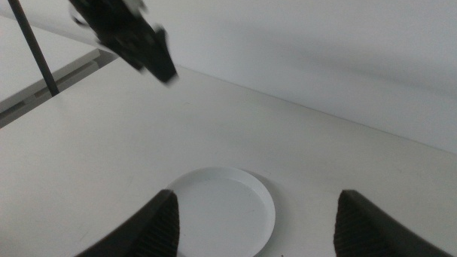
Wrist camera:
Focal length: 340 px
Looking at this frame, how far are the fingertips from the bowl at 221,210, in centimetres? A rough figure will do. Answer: 43
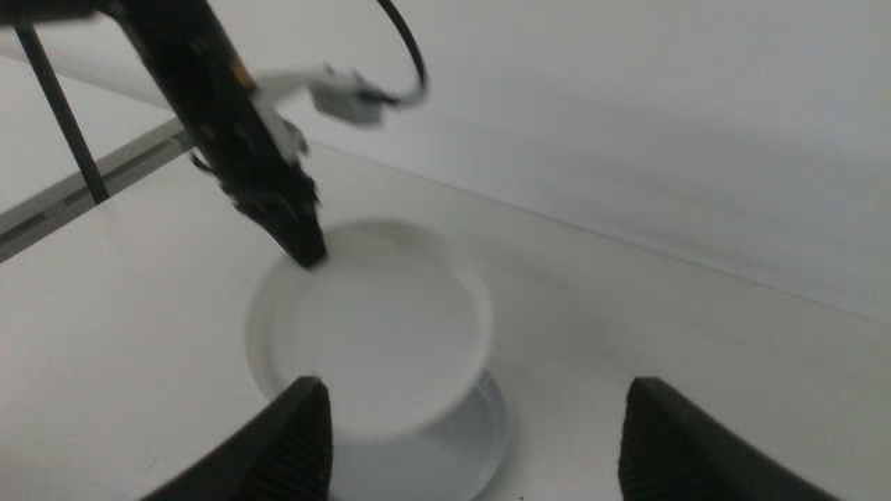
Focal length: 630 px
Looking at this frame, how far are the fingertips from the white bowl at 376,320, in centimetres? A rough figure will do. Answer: 35
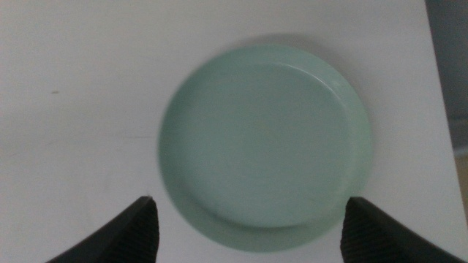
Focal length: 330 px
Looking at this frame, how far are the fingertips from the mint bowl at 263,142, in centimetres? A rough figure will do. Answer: 18
